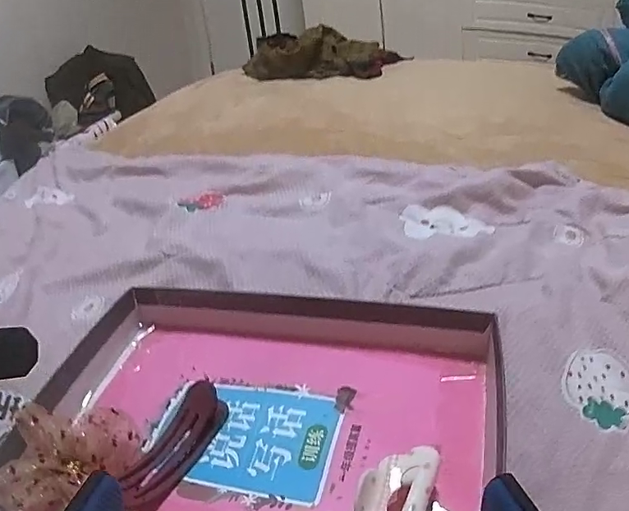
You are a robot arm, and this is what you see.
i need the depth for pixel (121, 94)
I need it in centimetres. About 213.8 cm.
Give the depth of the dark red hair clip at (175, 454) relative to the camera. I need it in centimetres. About 28.9 cm.
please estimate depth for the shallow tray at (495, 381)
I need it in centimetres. About 30.1 cm.
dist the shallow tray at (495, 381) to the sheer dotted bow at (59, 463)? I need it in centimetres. About 28.6 cm.
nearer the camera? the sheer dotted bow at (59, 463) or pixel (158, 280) The sheer dotted bow at (59, 463).
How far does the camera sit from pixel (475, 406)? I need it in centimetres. About 31.6 cm.
